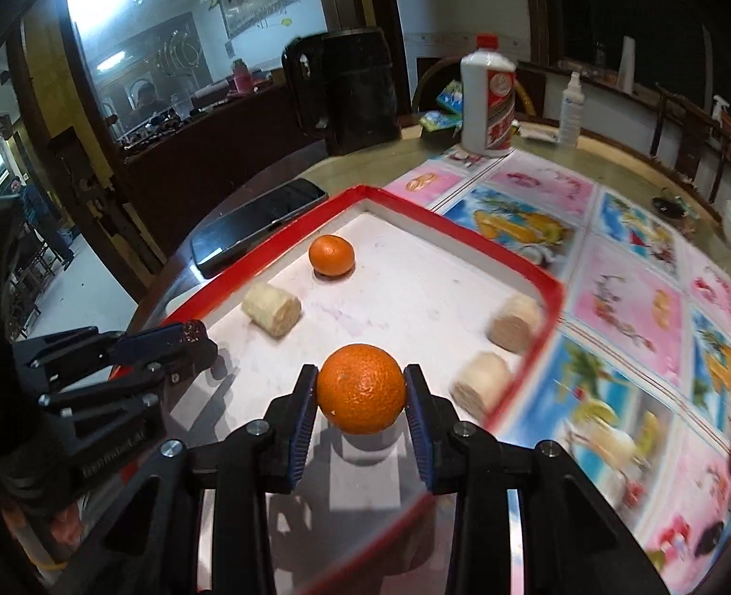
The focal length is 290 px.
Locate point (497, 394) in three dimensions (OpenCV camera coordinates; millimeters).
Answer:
(69, 51, 136)

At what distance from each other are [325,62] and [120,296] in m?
1.380

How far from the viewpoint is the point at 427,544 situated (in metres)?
0.109

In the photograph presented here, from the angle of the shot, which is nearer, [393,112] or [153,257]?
[393,112]

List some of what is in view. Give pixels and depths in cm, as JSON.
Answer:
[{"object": "white bottle", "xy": [488, 105], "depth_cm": 29.7}, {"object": "spray bottle", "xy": [569, 107], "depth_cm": 36.2}]

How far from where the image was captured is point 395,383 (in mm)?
102

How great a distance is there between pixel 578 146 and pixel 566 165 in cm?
15.1

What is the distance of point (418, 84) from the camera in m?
1.469

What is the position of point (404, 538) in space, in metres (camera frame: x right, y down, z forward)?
(0.021, 0.124, 0.113)

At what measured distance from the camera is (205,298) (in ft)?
0.669

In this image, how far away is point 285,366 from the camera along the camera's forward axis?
183 mm

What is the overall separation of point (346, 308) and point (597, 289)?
0.213 metres

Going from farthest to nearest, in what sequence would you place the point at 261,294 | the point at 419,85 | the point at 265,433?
the point at 419,85 → the point at 261,294 → the point at 265,433

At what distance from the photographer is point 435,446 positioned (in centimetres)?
7.0

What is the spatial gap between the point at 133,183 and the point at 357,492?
117.8 cm

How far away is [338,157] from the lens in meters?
0.488

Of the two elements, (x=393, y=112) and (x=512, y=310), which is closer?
(x=512, y=310)

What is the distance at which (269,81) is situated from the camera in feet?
3.354
